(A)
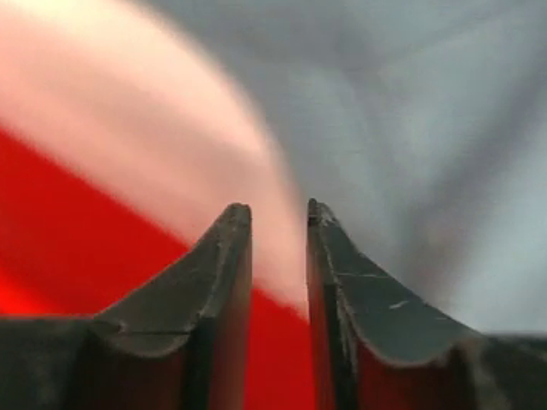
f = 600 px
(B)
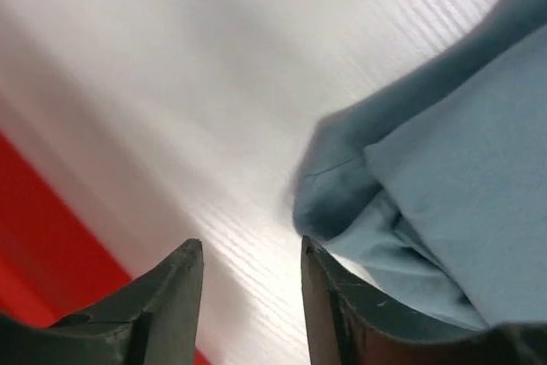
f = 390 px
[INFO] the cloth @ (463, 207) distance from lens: 18.6 centimetres
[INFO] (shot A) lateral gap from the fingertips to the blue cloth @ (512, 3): 6.6 centimetres to the right
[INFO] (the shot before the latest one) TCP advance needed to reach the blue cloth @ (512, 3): 5.7 centimetres
